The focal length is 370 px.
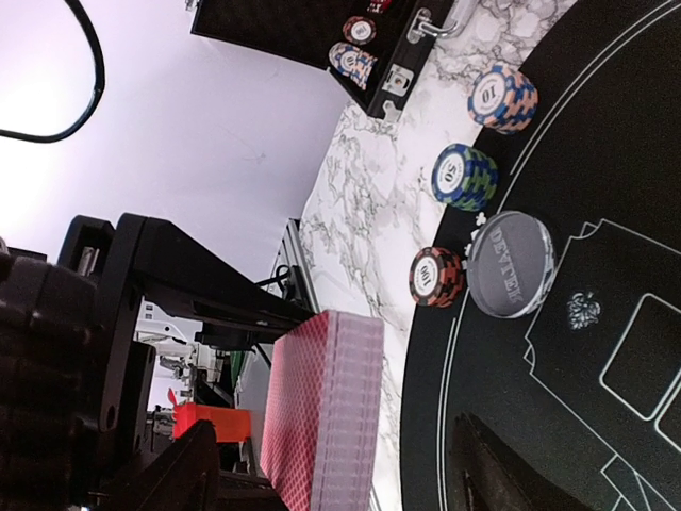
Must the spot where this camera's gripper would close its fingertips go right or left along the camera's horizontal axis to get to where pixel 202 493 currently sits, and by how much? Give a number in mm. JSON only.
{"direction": "left", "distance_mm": 35}

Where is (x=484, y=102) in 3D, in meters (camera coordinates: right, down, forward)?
(0.092, -0.090, 0.197)

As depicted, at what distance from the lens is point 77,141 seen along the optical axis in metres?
0.495

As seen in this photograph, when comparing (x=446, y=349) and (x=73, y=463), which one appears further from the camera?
(x=446, y=349)

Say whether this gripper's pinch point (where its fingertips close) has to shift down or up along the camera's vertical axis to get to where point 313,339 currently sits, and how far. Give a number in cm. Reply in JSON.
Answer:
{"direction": "up", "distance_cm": 2.6}

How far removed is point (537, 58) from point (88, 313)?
0.261 meters

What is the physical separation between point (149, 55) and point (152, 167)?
188mm

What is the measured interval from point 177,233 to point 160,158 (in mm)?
520

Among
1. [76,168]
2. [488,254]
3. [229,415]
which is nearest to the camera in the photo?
[488,254]

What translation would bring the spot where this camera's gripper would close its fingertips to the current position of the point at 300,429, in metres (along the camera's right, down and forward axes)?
(-0.010, 0.000, 0.007)

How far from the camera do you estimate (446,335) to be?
0.235m

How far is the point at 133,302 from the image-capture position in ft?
0.363

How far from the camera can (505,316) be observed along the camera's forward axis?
182mm

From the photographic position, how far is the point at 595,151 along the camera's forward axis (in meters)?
0.147

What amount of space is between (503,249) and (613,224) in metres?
0.066

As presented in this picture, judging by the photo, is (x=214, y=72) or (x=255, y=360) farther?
(x=255, y=360)

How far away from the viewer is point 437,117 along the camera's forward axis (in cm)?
28.6

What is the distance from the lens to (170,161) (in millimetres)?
559

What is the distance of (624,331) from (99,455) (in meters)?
0.206

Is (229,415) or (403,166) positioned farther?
(229,415)

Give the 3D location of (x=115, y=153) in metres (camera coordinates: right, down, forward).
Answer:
(-0.361, -0.165, 0.527)

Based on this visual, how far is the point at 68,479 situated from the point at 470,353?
0.213m

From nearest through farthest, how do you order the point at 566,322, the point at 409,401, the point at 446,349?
the point at 566,322
the point at 446,349
the point at 409,401

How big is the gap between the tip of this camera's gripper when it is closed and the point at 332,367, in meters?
0.022

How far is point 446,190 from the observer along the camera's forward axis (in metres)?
0.222

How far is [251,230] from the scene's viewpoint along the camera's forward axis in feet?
2.203

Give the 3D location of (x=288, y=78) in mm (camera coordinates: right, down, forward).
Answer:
(-65, -263, 511)
